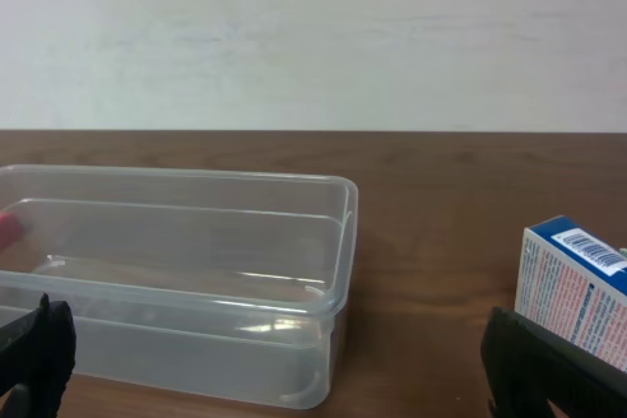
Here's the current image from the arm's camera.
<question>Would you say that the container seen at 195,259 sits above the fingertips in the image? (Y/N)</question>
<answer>Y</answer>
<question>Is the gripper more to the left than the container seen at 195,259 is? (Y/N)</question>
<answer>N</answer>
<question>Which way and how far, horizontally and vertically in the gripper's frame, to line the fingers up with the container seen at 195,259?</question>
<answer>2.9 inches left and 5.3 inches down</answer>
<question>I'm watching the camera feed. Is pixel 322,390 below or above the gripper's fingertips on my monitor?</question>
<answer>below</answer>
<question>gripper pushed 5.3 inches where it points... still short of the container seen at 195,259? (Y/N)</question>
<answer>Y</answer>
